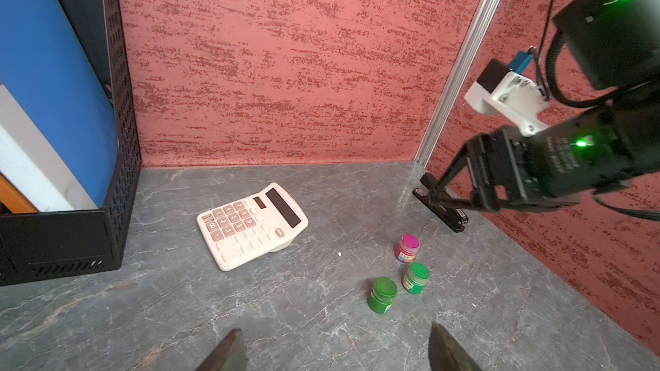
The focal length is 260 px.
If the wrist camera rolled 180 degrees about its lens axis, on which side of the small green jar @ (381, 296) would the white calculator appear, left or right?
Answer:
right
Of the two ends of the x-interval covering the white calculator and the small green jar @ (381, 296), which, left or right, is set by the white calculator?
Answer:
left
